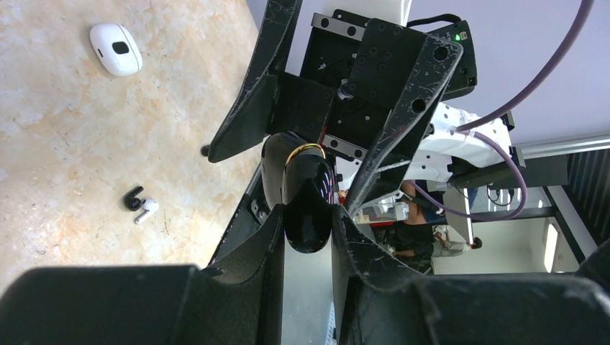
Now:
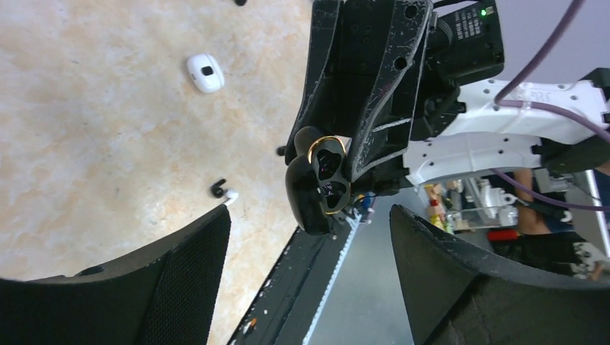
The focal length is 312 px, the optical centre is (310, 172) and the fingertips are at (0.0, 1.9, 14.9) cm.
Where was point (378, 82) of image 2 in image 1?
[391, 120]
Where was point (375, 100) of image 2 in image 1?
[386, 140]
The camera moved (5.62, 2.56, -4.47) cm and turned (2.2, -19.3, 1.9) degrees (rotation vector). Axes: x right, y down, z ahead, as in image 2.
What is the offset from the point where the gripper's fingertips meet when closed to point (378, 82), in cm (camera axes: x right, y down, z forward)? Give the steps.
In image 1: (391, 120)
Lens distortion: small
With the camera's turn undone = (391, 120) rotated by (-2.2, 19.3, -1.9) degrees = (516, 120)
Disparity in x = 516 - 378 = 138 px
Pixels from centre = 516 - 310 = 206 px
Depth = (focal length * move right - pixels from centre * move ahead) / disparity = (312 * 5.62 - 206 * (-4.47)) / 138 = (1753.44 - (-920.82)) / 138 = 2674.26 / 138 = 19.4 cm
Right of the camera = (x - centre x) * depth / focal length = (378 - 310) * 19.4 / 312 = 4.2 cm
Down from the camera = (y - centre y) * depth / focal length = (82 - 172) * 19.4 / 312 = -5.6 cm
Offset = (right, down, depth) - fingertips = (4.2, -5.6, 19.4) - (0.0, 1.9, 14.9) = (4.2, -7.5, 4.5) cm
Between the fingers? no
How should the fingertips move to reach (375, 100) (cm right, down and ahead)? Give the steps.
In image 1: (386, 140)
Lens distortion: small
With the camera's turn undone = (386, 140) rotated by (-2.2, 19.3, -1.9) degrees = (511, 143)
Disparity in x = 511 - 375 = 136 px
Pixels from centre = 511 - 310 = 201 px
Depth = (focal length * move right - pixels from centre * move ahead) / disparity = (312 * 5.62 - 201 * (-4.47)) / 136 = (1753.44 - (-898.47)) / 136 = 2651.91 / 136 = 19.5 cm
Right of the camera = (x - centre x) * depth / focal length = (375 - 310) * 19.5 / 312 = 4.1 cm
Down from the camera = (y - centre y) * depth / focal length = (100 - 172) * 19.5 / 312 = -4.5 cm
Offset = (right, down, depth) - fingertips = (4.1, -4.5, 19.5) - (0.0, 1.9, 14.9) = (4.1, -6.4, 4.6) cm
Between the fingers? no
